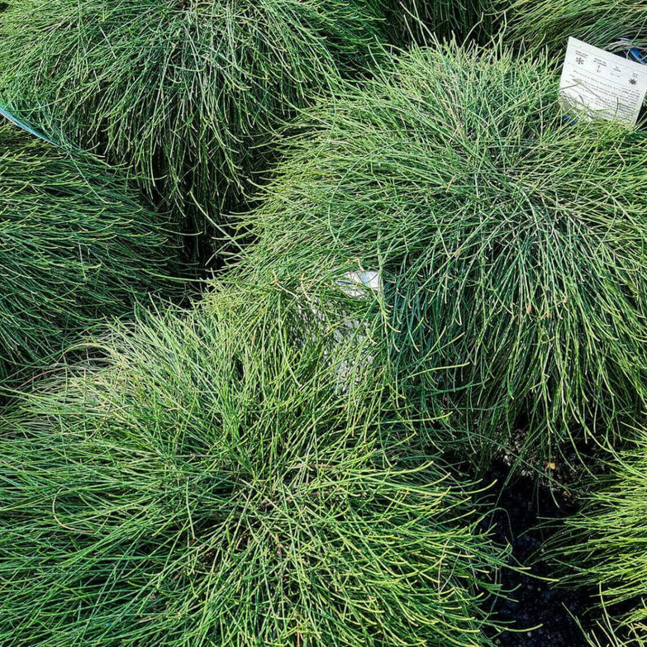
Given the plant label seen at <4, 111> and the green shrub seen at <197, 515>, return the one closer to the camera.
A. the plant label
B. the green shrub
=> B
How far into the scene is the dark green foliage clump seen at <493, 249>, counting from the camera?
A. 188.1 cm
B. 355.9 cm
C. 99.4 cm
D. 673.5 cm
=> C
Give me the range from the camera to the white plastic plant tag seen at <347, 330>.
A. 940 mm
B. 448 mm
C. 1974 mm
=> A
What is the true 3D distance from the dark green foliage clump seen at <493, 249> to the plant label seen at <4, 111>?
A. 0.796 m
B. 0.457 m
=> B
